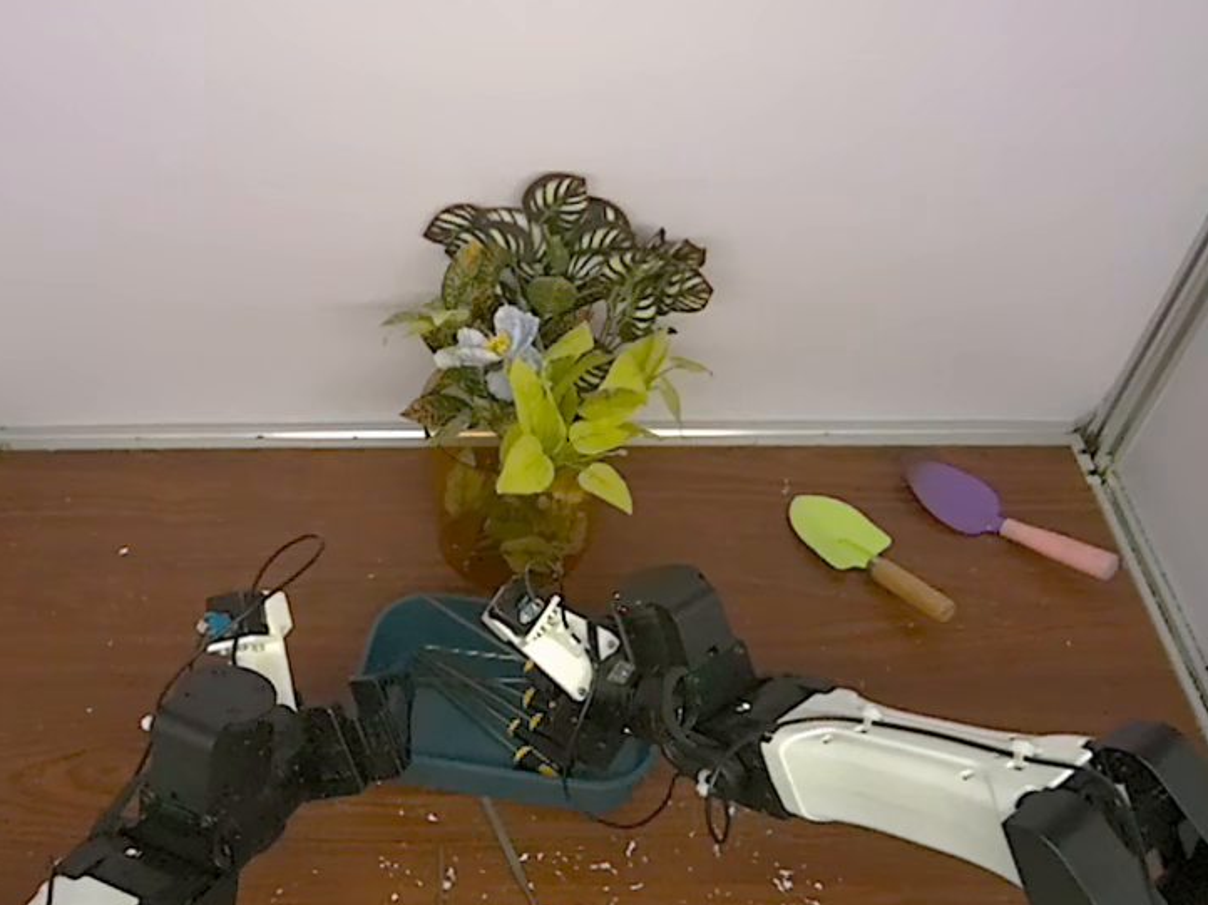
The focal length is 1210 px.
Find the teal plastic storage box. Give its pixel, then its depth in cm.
(460, 688), 104.2 cm
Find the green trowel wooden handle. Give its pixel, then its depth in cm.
(837, 529), 116.6 cm
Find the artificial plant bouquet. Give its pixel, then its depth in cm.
(552, 315), 105.8 cm
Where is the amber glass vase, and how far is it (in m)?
(521, 539), 1.114 m
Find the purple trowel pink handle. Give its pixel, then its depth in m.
(944, 490), 1.189 m
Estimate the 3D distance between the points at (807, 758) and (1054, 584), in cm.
59.9
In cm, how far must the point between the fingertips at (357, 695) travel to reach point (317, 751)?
10.2
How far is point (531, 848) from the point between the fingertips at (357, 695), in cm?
20.0
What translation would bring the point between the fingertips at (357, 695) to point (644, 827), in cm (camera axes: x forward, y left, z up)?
-7.0, -19.7, -7.9
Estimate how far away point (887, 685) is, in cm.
105.9
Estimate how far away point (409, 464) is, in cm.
111.9
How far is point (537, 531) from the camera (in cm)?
110.0
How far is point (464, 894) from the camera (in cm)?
93.3
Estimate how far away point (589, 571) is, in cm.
114.1
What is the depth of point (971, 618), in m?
1.090
